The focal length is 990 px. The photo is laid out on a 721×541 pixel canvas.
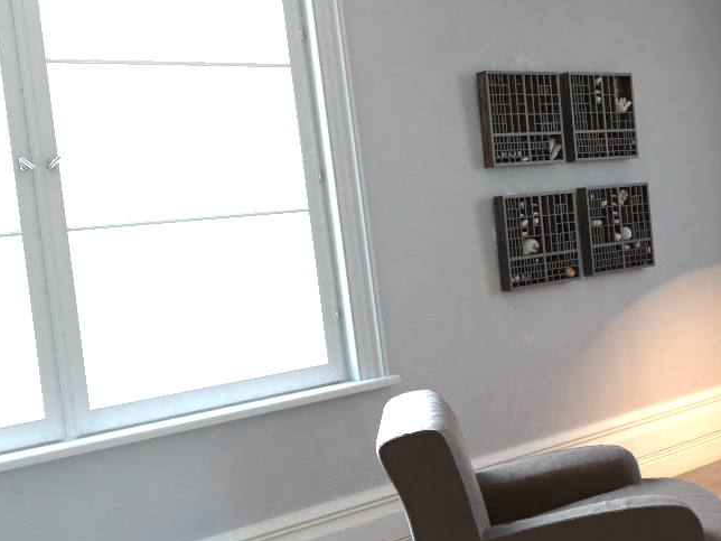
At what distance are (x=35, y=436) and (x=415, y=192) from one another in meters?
1.82

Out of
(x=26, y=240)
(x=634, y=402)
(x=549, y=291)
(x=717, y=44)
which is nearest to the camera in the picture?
(x=26, y=240)

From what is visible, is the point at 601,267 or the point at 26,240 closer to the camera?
the point at 26,240

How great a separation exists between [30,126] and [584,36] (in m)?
2.80

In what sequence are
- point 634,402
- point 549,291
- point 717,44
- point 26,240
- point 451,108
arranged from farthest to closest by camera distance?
point 717,44 → point 634,402 → point 549,291 → point 451,108 → point 26,240

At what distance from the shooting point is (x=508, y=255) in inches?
170

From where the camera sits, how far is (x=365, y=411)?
12.7ft

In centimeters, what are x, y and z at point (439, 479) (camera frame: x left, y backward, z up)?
(-20, -248, -52)

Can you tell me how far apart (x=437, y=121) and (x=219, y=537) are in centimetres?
192

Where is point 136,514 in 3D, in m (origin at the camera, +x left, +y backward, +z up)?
(0.74, -3.26, -0.81)

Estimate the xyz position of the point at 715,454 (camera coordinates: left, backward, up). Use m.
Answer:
(-1.81, -5.15, -0.94)

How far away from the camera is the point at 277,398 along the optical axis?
362cm

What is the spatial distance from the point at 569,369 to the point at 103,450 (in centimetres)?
227

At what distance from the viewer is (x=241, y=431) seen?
3.52 meters

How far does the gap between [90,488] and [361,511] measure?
3.59ft

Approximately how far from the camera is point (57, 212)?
321 cm

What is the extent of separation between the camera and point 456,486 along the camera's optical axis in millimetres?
2480

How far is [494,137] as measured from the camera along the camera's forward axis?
4.33m

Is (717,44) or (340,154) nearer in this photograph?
(340,154)

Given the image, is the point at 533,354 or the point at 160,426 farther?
the point at 533,354

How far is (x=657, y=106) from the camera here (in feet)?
16.9

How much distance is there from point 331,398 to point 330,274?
0.49 m

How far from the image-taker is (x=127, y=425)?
332cm
